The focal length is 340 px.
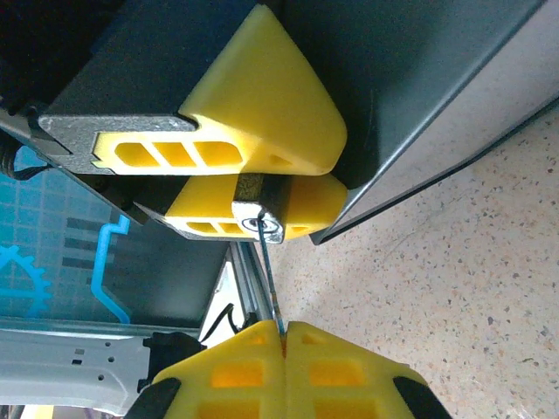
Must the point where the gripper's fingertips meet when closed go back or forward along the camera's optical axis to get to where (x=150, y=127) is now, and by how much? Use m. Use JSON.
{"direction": "back", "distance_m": 0.018}

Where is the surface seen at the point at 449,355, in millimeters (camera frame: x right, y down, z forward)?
(102, 87, 206)

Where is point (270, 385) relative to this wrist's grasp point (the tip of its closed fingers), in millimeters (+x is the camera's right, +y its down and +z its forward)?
(-3, -4, -32)

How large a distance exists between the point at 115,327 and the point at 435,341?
68.8cm

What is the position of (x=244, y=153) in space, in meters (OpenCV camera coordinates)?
(-0.008, -0.014, 0.077)

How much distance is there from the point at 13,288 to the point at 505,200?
772mm

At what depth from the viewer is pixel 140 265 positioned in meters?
0.68

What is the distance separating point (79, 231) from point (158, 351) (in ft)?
1.15

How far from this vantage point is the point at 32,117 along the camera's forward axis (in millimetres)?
94

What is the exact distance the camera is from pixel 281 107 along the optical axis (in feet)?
0.26

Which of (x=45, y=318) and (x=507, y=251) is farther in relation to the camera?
(x=45, y=318)

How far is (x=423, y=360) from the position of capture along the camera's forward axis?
223mm

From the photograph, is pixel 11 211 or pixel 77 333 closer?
pixel 11 211

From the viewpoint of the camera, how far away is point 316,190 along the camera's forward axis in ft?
0.34

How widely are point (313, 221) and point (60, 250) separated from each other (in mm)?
658

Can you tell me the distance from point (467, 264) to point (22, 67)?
0.23 meters

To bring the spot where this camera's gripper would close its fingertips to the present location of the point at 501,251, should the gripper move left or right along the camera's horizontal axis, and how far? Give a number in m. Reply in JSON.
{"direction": "right", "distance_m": 0.122}

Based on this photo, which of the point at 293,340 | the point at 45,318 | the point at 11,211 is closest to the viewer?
the point at 293,340

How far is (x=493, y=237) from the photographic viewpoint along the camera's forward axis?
196 millimetres

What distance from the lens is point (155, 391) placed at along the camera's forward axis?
60mm

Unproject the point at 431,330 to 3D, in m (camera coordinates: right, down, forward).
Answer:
(0.098, 0.077, 0.221)

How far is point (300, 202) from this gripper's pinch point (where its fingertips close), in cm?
4.0

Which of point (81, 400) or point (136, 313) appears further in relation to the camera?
point (136, 313)

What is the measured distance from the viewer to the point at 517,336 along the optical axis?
6.84 inches

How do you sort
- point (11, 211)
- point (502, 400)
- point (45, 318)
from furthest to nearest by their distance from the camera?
1. point (45, 318)
2. point (11, 211)
3. point (502, 400)

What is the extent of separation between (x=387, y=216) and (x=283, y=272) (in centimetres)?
19.7

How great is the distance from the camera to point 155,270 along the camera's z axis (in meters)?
0.69
